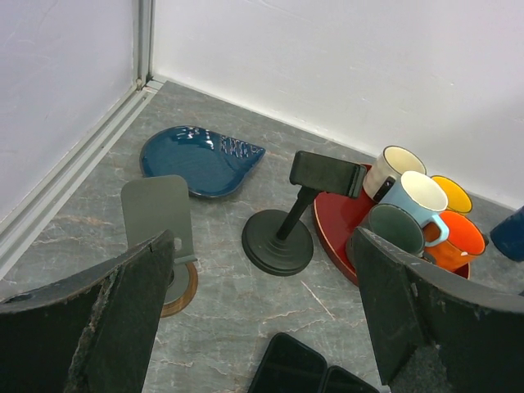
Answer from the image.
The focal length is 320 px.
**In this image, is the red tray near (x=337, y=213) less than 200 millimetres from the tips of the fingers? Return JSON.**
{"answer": false}

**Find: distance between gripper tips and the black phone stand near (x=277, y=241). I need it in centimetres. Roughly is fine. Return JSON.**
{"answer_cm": 33}

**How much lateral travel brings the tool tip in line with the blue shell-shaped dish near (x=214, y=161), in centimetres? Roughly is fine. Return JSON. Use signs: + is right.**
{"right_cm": -9}

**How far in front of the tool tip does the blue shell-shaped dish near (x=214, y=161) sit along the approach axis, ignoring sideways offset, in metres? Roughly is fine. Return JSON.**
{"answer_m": 0.32}

